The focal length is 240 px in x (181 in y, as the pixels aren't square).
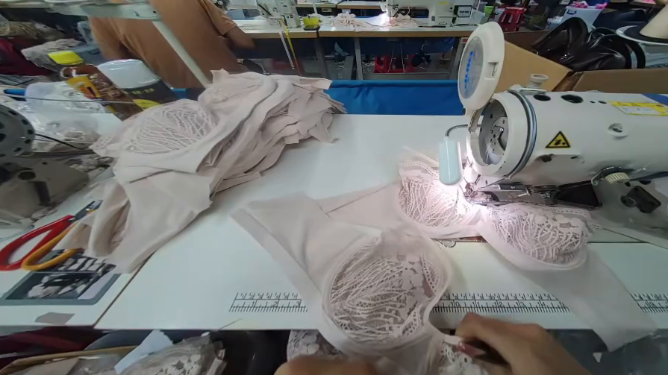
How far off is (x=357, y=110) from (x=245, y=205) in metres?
0.58

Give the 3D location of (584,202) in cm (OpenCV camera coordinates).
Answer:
(43.5, 4.0, 33.4)

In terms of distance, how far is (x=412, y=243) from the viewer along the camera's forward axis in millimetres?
334

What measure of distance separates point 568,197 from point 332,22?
1.82 meters

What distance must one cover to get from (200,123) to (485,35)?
39.5 centimetres

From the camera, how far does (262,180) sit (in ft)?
1.54

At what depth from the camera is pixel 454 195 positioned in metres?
0.35

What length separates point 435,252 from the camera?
1.071 feet

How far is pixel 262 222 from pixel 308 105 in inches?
11.97

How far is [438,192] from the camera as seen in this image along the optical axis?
1.156 ft

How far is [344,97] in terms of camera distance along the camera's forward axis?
2.544 ft

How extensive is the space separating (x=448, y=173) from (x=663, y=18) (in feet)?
1.64

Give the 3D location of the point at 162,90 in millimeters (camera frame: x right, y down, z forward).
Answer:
(-317, -249, 502)

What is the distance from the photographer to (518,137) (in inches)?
6.45

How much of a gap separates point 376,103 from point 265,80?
45.2 cm

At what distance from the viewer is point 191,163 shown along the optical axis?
0.37 m

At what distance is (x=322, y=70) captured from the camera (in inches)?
74.82

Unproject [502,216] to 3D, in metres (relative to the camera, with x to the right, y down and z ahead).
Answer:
(0.261, 0.063, 0.329)
